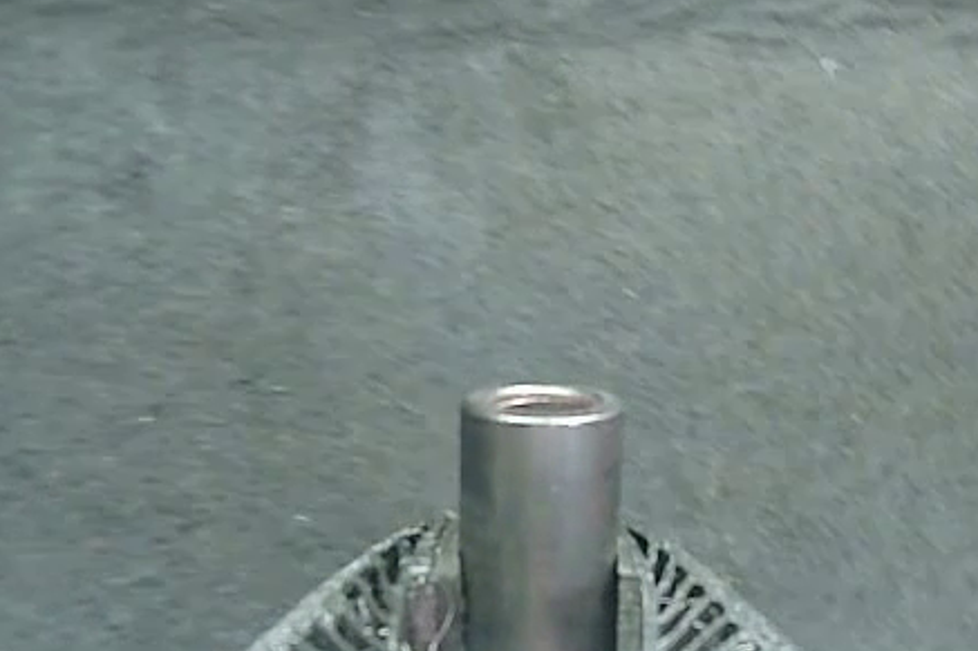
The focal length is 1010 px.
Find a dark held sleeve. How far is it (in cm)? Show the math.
Pixel: (540, 506)
Edges: (463, 550), (615, 554)
Size in the image = sqrt((615 - 463)^2 + (554 - 550)^2) = 152 px
Physical size: about 1.8 cm
Distance = focal length * physical size / size in the image = 1010 * 1.8 / 152 = 12.0 cm
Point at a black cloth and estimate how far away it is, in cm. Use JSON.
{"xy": [858, 193], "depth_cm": 19.8}
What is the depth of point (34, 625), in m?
0.137
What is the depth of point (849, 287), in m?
0.191
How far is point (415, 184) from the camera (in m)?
0.170
